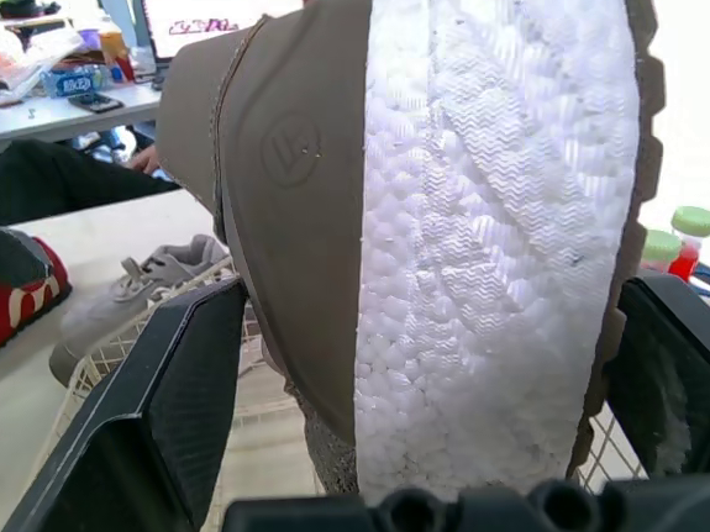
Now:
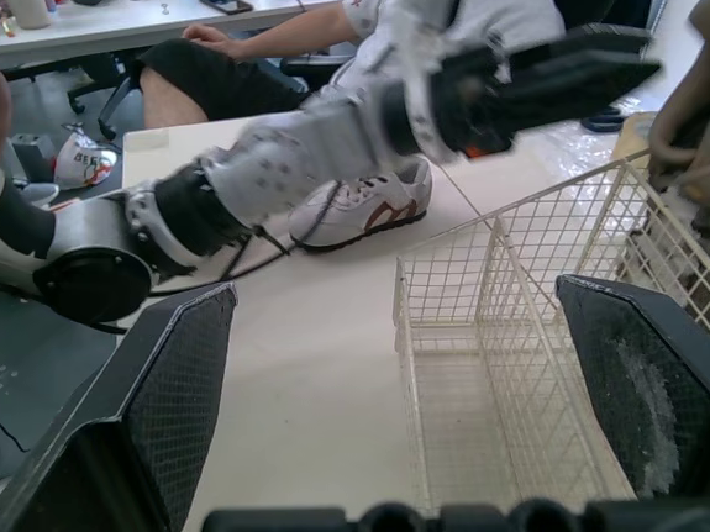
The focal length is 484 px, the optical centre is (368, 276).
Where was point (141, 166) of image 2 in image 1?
out of view
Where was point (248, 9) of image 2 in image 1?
[119, 106]
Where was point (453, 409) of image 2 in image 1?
hidden
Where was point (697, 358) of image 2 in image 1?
on the gripper
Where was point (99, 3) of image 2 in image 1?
out of view
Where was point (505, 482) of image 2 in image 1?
out of view
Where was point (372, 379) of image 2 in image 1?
hidden
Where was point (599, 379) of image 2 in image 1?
on the gripper
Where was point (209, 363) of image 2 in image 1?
on the gripper
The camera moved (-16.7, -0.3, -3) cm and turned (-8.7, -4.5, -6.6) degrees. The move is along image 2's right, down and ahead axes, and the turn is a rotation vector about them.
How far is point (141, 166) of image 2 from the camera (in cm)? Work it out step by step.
In image 1: out of view, so can't triangulate
Depth ≈ 61.2 cm
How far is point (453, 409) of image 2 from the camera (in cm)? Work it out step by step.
In image 1: hidden, so can't triangulate
Depth ≈ 37.1 cm
